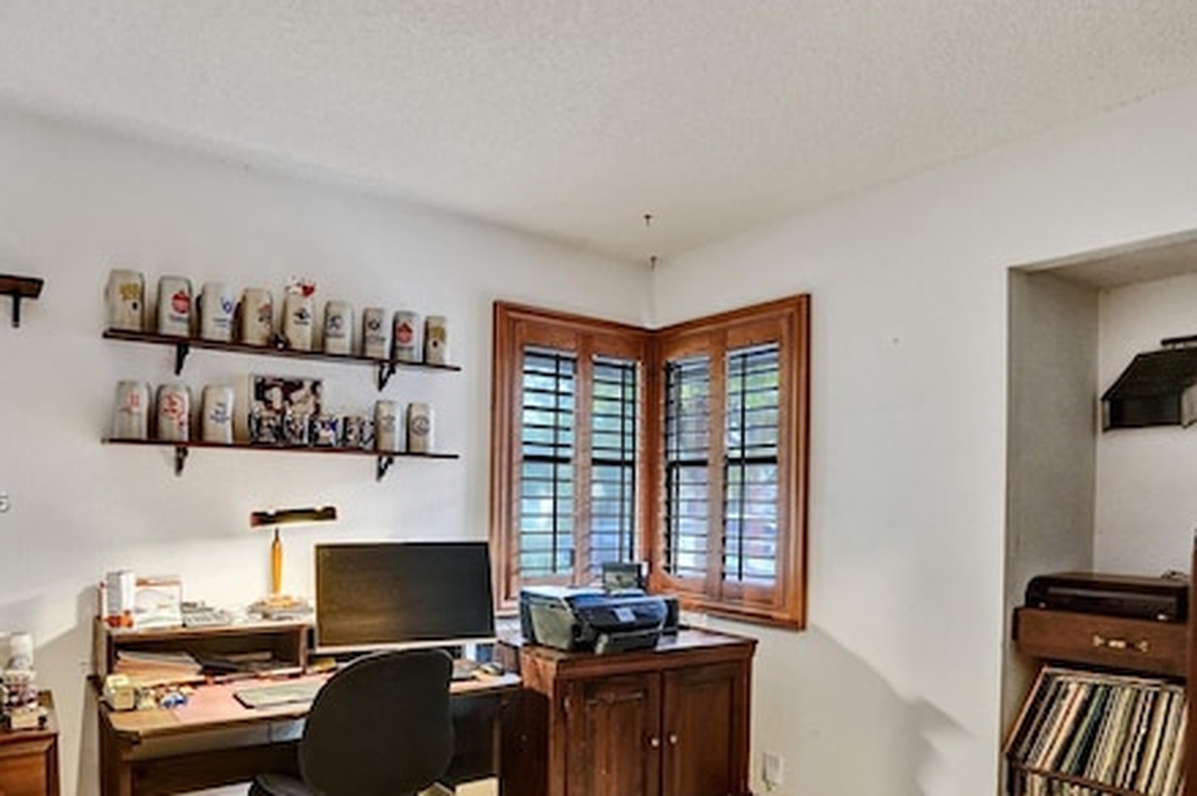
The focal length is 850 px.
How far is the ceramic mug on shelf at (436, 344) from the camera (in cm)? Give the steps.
Opposite edges: (436, 315), (436, 367)
Real span ~ 22.6 cm
Span in pixels = 367 - 315 = 52 px
Distance from the camera = focal length * real span / span in pixels = 850 * 22.6 / 52 = 369.4 cm
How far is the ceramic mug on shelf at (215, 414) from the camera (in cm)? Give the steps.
Opposite edges: (219, 384), (216, 444)
Real span ~ 22.3 cm
Span in pixels = sqrt((219 - 216)**2 + (444 - 384)**2) = 60 px
Distance from the camera = focal length * real span / span in pixels = 850 * 22.3 / 60 = 315.9 cm
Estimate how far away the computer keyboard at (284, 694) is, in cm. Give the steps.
Opposite edges: (234, 695), (324, 683)
Real span ~ 29.9 cm
Span in pixels = sqrt((324 - 234)**2 + (695 - 683)**2) = 91 px
Distance from the camera = focal length * real span / span in pixels = 850 * 29.9 / 91 = 279.3 cm
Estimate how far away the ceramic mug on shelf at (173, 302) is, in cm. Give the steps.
Opposite edges: (176, 276), (174, 336)
Real span ~ 21.9 cm
Span in pixels = sqrt((176 - 174)**2 + (336 - 276)**2) = 60 px
Distance from the camera = focal length * real span / span in pixels = 850 * 21.9 / 60 = 310.2 cm
